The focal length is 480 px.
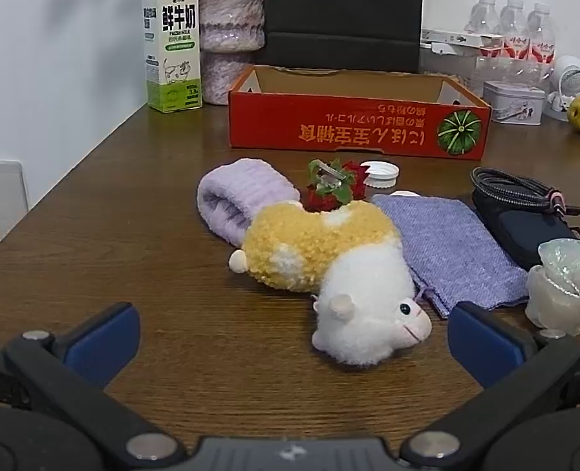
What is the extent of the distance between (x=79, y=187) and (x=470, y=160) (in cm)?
46.5

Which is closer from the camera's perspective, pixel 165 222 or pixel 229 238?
pixel 229 238

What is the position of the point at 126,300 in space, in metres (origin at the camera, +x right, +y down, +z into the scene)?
(-0.110, 0.045, 0.312)

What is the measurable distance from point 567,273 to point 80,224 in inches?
15.14

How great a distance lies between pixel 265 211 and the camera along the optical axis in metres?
0.322

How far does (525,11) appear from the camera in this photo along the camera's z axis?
2.613 feet

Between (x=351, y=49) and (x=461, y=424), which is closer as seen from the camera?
(x=461, y=424)

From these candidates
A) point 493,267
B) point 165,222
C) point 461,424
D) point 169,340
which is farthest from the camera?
point 165,222

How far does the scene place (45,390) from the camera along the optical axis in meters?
0.074

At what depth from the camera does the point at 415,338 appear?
0.254 meters

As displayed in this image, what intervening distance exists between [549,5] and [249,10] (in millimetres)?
605

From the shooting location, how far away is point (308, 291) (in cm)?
31.3

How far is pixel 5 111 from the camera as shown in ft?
2.962

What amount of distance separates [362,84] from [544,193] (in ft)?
1.381

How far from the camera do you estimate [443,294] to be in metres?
0.309

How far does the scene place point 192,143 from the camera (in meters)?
0.606

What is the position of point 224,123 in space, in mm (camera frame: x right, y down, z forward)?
(-96, -164, 691)

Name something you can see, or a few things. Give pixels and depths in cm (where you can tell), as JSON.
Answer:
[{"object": "clear crumpled cup", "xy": [572, 287]}, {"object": "open red cardboard box", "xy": [359, 119], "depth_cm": 56.1}, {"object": "milk carton", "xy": [172, 41], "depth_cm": 69.5}, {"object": "purple cloth pouch", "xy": [446, 251], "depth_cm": 35.3}, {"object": "red flower clip", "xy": [333, 187], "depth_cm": 41.0}, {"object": "lilac fuzzy roll", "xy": [236, 199], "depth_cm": 35.9}]
